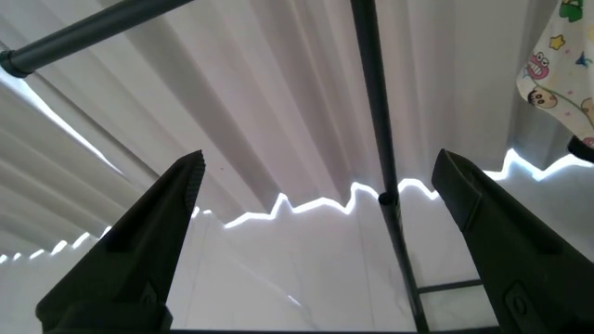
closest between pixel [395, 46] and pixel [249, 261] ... Pixel [395, 46]
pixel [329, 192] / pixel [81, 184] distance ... 1.15 m
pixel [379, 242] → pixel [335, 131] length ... 0.48 m
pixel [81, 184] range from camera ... 1.39 m
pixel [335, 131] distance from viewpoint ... 1.15 m
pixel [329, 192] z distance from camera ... 1.38 m
